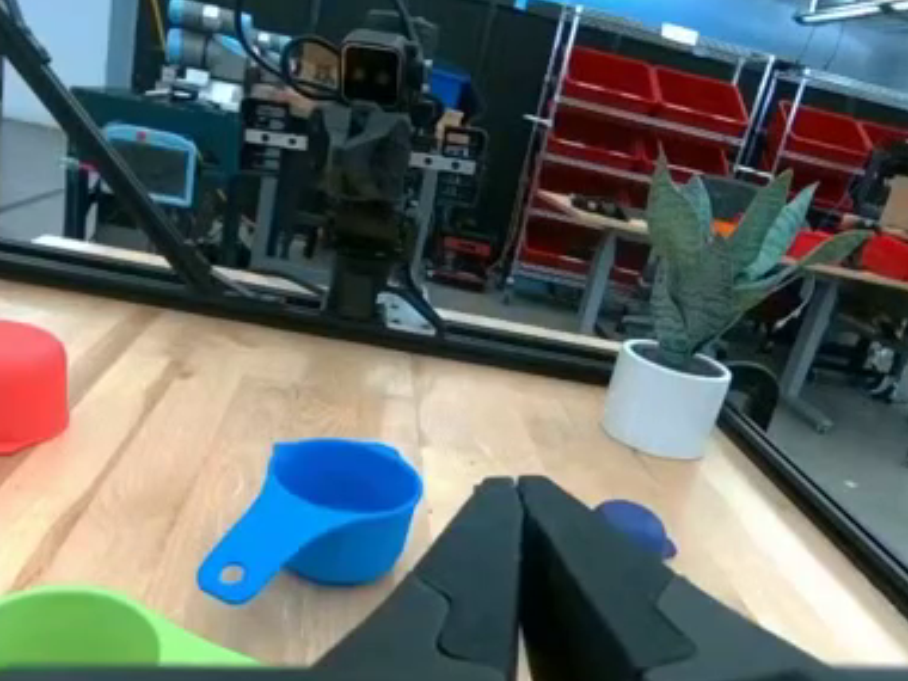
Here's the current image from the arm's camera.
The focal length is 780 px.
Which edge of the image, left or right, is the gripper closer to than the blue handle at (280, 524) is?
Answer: Right
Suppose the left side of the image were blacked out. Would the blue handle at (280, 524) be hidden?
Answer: Yes
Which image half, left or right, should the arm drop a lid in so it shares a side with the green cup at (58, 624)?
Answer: Left
